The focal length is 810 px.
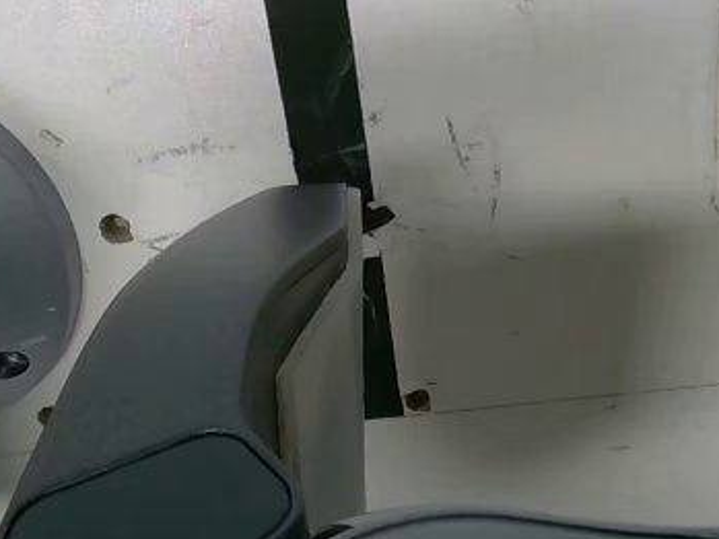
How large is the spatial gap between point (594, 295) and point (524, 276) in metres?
0.022

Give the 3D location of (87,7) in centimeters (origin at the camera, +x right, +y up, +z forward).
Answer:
(-6.7, 6.5, 19.8)

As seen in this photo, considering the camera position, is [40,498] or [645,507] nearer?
[40,498]

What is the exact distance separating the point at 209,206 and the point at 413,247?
58 millimetres

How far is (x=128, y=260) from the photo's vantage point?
0.744 ft

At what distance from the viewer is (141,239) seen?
0.224 metres

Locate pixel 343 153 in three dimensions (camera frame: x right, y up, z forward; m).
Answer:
(-0.005, 0.031, 0.216)

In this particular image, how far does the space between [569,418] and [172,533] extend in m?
0.205

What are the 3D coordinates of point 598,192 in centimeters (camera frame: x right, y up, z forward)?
(6.5, 2.1, 22.3)

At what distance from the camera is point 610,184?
0.727ft

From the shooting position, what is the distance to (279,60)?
205mm

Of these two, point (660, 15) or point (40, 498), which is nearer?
point (40, 498)

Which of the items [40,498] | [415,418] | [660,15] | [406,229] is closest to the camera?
[40,498]

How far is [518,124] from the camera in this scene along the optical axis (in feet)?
0.702

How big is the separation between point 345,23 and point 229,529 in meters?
0.158

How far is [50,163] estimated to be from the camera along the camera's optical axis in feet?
0.703

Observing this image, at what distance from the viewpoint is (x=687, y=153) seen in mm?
219

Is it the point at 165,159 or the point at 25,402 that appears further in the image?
the point at 25,402

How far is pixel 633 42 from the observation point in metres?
0.206

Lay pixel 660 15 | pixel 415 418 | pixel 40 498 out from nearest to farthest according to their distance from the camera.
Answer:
pixel 40 498
pixel 660 15
pixel 415 418

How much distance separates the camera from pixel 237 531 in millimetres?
67

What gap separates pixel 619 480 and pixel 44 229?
0.194 m
